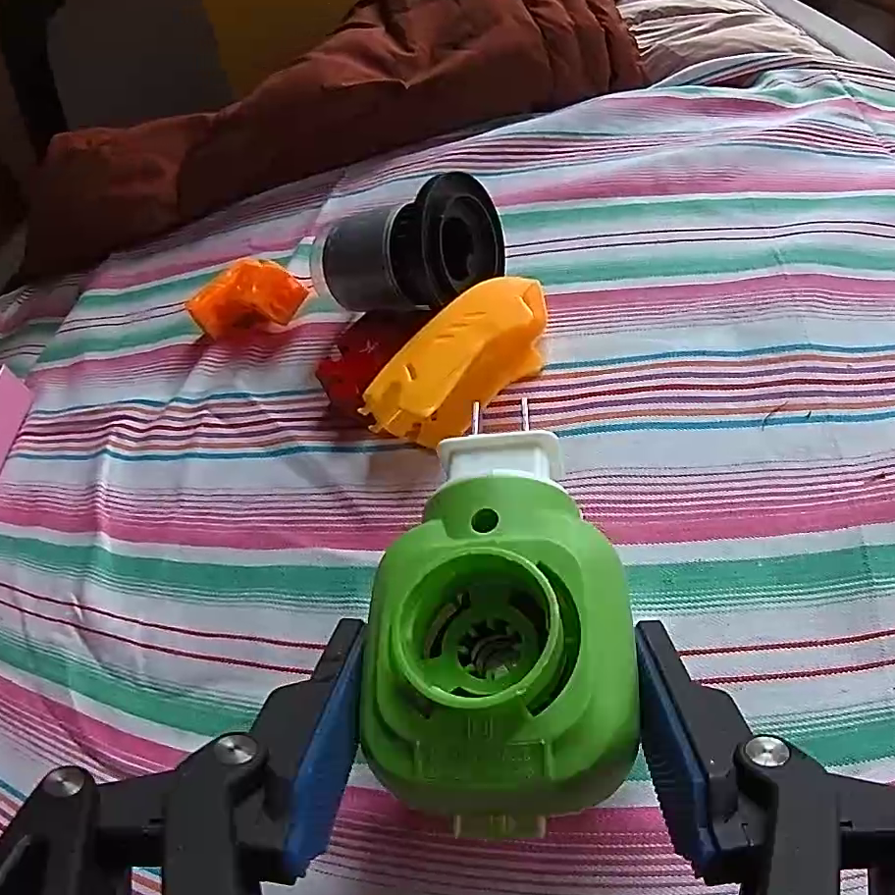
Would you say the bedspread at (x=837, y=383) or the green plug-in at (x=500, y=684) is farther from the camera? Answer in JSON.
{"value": "bedspread"}

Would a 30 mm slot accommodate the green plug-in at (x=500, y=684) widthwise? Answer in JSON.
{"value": false}

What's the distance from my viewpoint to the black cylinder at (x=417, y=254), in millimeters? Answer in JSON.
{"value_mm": 196}

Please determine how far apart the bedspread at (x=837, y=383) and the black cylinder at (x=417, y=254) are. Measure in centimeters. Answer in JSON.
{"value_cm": 14.7}

